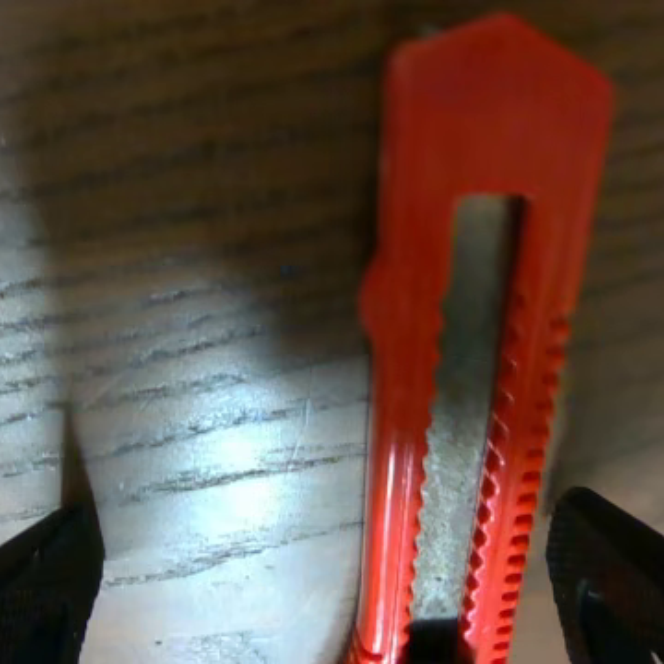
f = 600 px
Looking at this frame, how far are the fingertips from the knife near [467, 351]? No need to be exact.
4 cm from the fingertips.
